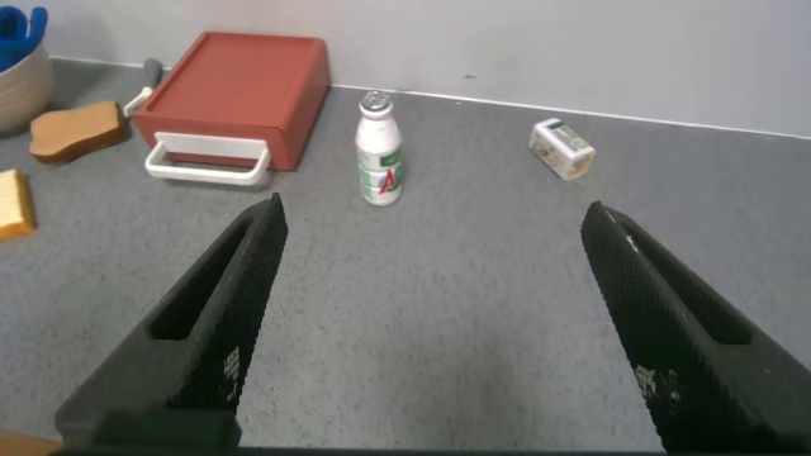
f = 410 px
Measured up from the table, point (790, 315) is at 0.0 centimetres.
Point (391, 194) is 1.8 centimetres above the table.
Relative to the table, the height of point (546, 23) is 12.5 centimetres.
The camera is 39.4 centimetres above the table.
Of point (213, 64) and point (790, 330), point (213, 64) is higher.
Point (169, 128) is 6.5 centimetres above the table.
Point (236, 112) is 7.5 centimetres above the table.
